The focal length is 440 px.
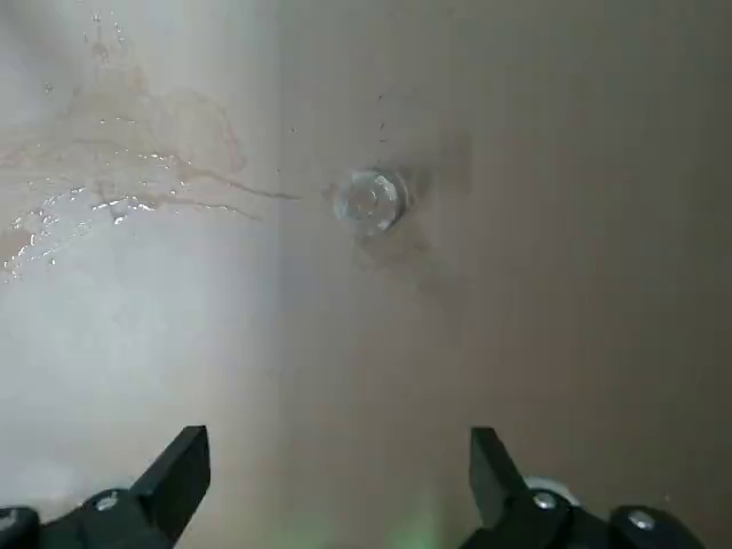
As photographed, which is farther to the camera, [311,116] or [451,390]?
[451,390]

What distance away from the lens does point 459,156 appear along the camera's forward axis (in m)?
0.57

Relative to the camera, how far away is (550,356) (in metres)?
0.61

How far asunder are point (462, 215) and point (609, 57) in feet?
0.86

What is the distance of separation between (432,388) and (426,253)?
0.19 metres

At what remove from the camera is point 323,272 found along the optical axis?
606mm

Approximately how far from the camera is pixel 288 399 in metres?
0.64

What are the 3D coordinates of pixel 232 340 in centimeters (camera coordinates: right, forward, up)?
(-19.1, 62.7, -9.1)

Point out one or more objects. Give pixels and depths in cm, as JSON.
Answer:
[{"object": "flask", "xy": [368, 200], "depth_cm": 58.8}]

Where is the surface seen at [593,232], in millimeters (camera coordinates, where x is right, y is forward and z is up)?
(297, 580, 57)

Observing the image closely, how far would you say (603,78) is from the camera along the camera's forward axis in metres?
0.55

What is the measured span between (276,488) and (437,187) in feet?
1.63

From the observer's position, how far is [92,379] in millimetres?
647

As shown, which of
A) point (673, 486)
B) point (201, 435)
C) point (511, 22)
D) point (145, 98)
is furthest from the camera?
point (673, 486)

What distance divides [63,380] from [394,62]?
0.65 meters

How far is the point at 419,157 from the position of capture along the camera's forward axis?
576mm

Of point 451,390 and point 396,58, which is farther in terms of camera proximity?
point 451,390

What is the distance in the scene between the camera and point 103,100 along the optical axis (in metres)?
0.59
